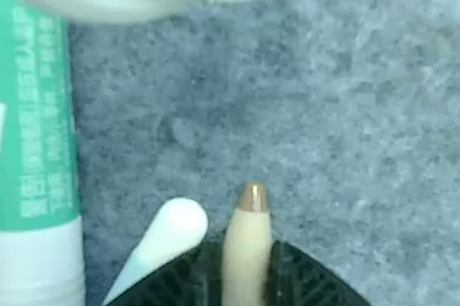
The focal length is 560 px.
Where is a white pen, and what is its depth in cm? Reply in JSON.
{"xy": [165, 229], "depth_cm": 11.6}
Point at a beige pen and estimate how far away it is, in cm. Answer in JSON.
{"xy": [243, 216], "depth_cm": 11.7}
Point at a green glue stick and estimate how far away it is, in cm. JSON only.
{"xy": [16, 141], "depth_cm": 10.4}
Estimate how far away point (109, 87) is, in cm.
12.0
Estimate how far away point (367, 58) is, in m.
0.115
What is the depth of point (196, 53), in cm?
11.7
